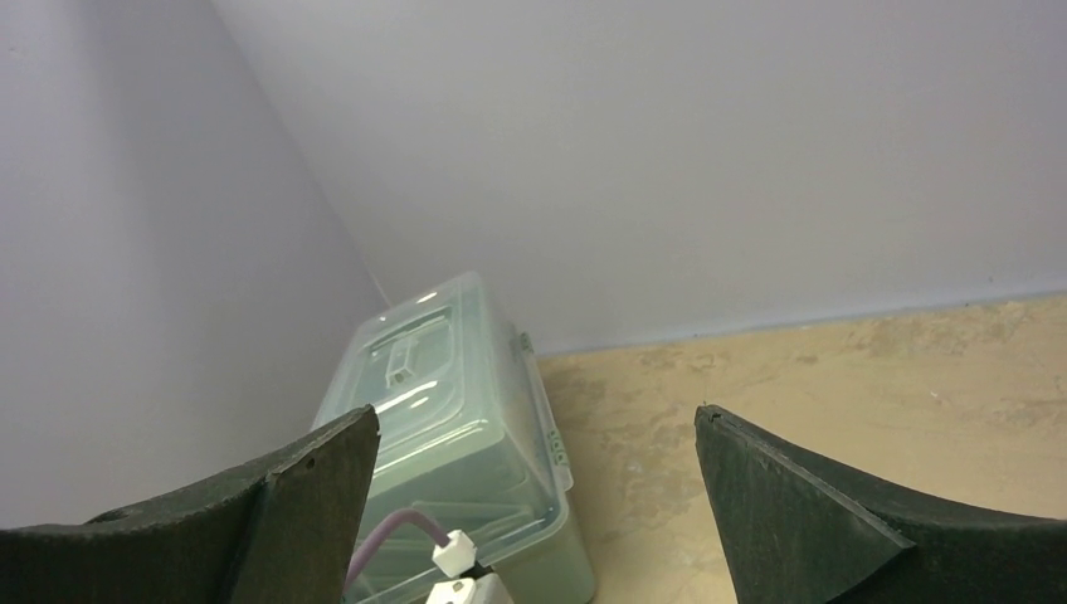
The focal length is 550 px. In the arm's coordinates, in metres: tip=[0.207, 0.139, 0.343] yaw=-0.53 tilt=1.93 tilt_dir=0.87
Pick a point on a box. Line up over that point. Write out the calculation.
Box: at (438, 365)
Going straight down, the gripper lands: below the image
Error right in the image ~ -0.158 m
Error up in the image ~ 0.321 m
Image right, in the arm's axes = (cos(yaw), sin(yaw)) = (cos(-0.53), sin(-0.53)) = (0.863, -0.506)
Image up, in the arm's axes = (-sin(yaw), cos(yaw)) = (0.506, 0.863)
Move = error right * image right + error up * image up = -0.158 * (0.863, -0.506) + 0.321 * (0.506, 0.863) = (0.026, 0.357) m
Goal = tip + move = (0.207, 0.139) + (0.026, 0.357) = (0.233, 0.496) m
Length of the move = sqrt(0.026**2 + 0.357**2) = 0.358 m
Lined up before the move (within 0.02 m)? 0.358 >= 0.02, so no
